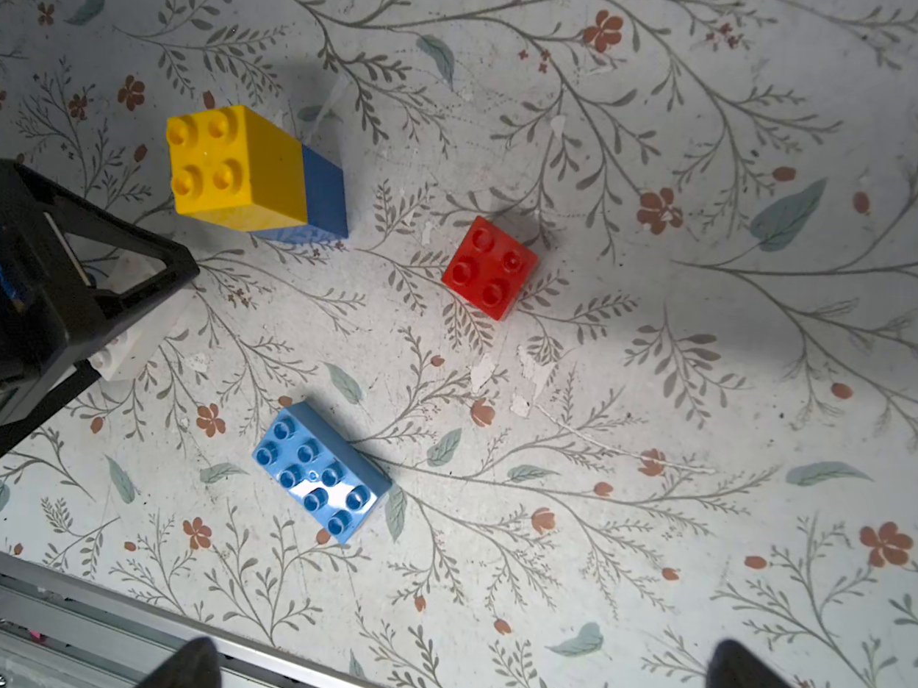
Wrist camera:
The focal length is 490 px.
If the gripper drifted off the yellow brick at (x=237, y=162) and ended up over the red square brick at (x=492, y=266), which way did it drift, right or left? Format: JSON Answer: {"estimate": "right"}
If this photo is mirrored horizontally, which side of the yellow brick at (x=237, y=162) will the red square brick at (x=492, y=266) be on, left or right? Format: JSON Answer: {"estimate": "left"}
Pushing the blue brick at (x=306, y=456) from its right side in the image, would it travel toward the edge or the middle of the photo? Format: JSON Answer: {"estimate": "the edge"}
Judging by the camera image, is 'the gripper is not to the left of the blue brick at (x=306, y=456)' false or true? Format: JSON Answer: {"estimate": "true"}
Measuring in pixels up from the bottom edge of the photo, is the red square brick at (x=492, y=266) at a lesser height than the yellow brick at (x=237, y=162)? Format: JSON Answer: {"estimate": "yes"}
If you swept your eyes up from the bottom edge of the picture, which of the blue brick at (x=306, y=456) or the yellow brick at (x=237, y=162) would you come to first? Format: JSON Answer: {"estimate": "the blue brick"}
